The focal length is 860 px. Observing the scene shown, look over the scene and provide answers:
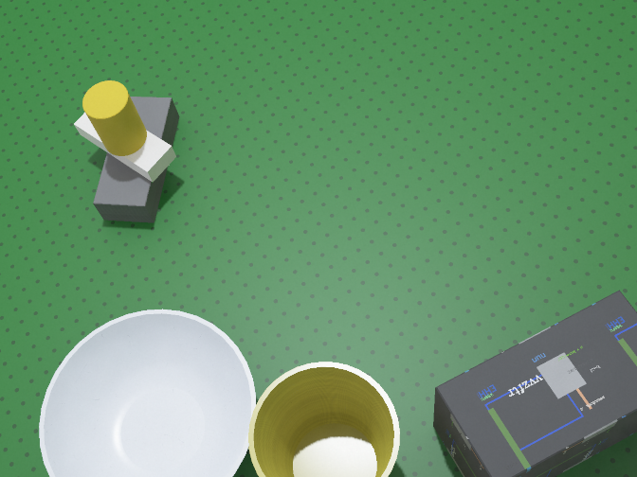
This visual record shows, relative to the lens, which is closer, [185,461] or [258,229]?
[185,461]

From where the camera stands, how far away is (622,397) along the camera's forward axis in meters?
0.462

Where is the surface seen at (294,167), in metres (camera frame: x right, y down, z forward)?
(-0.018, -0.054, 0.647)

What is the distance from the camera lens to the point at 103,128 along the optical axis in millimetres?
588

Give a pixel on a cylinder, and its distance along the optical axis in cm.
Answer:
[115, 117], 58.0 cm

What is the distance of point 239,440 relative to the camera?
0.528 meters

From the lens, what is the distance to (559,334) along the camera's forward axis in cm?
48.2

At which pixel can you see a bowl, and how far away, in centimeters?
(149,401), 56.8 centimeters

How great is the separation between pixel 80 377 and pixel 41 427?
42 mm

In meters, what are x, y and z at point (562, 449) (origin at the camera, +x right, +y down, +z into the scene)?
(0.127, 0.110, 0.453)

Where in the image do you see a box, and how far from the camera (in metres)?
[558, 395], 0.466 metres

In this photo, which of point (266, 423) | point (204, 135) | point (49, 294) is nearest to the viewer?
point (266, 423)

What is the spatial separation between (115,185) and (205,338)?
14.7cm

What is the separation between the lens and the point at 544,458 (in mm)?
451

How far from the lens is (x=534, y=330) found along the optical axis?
0.568 meters

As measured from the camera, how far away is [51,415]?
535 mm

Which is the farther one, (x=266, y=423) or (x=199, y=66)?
(x=199, y=66)

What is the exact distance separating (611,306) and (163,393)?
0.944 feet

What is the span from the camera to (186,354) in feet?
1.866

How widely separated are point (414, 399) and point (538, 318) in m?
0.099
